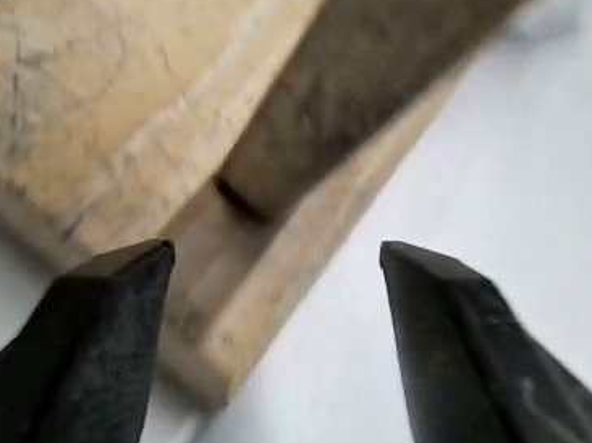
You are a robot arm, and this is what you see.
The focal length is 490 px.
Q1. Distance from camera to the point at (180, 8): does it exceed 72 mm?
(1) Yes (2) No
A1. (1)

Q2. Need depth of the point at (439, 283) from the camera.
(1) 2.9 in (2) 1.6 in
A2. (1)

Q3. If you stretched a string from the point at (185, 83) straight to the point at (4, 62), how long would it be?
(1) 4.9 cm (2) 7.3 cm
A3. (1)

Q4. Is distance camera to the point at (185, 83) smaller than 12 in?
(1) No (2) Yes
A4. (2)

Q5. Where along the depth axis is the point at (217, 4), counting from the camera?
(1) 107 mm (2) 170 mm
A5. (2)

